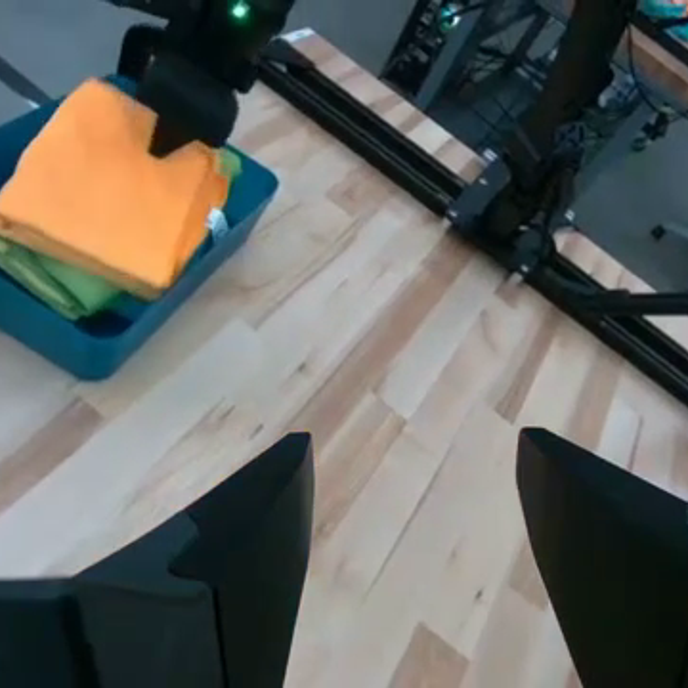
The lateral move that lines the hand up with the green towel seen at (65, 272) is twenty-two centimetres left.
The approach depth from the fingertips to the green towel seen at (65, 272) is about thirty-three centimetres.
